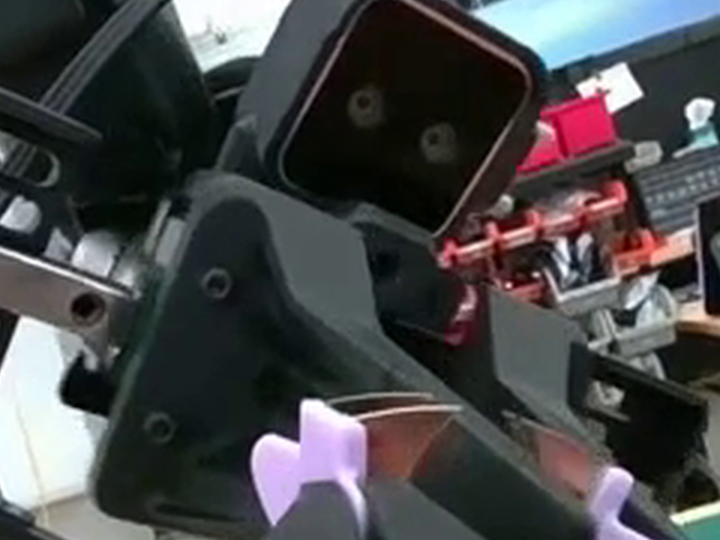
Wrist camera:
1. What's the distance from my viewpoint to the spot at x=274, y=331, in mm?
Depth: 163 mm.
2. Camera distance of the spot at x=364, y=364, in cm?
It's 14.7 cm away.
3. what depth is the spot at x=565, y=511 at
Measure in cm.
I'd say 12.6 cm.
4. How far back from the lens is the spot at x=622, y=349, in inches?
The spot at x=622, y=349 sits about 92.4 in away.
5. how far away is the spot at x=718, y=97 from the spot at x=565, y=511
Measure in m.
Best guess: 4.951 m.
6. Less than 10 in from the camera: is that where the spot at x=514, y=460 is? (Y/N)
Y.
